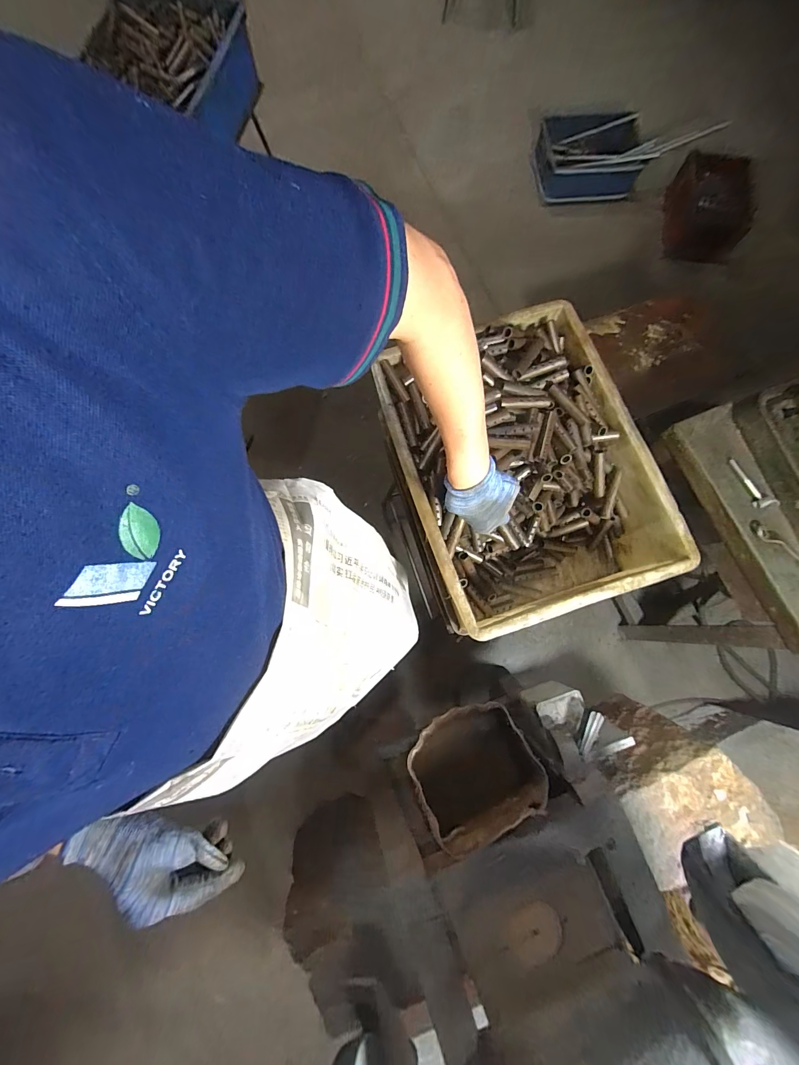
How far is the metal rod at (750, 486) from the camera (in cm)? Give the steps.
Opposite edges: (728, 459), (775, 504)
Real size ≈ 12.9 cm
Size in the image = √((775 - 728)² + (504 - 459)²) = 65 px
Focal length ≈ 370 px
Distance from the camera = focal length × real size / size in the image = 370 × 12.9 / 65 = 73.4 cm
